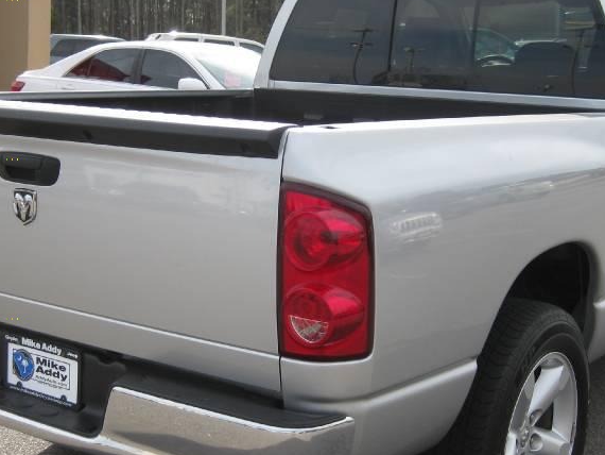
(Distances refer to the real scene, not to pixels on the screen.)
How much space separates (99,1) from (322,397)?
74.2 m

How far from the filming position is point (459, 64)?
14.4 ft

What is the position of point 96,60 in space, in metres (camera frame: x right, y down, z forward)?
(-2.55, -2.07, 12.72)

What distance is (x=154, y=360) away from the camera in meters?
2.77

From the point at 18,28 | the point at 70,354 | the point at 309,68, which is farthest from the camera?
the point at 18,28

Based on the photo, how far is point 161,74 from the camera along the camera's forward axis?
1200 centimetres

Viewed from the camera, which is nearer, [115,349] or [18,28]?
[115,349]

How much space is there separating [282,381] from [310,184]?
50cm

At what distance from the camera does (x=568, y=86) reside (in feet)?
13.6

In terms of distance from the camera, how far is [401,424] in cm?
269

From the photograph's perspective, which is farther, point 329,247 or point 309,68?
point 309,68

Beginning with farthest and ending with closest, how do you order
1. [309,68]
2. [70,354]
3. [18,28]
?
[18,28], [309,68], [70,354]

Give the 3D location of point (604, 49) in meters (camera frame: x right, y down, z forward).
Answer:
(1.22, -0.72, 4.08)

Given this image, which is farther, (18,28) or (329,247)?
(18,28)

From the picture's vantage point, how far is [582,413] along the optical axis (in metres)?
3.49

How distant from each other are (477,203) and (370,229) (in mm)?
495

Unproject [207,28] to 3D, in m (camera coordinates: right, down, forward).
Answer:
(-6.85, -14.36, 73.98)

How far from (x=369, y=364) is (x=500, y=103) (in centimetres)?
200

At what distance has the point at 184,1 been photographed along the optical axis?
70.5 meters

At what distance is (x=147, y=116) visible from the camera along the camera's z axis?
273 cm

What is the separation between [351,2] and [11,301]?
2317 millimetres

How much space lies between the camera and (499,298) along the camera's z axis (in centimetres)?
301

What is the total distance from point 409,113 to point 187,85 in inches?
256
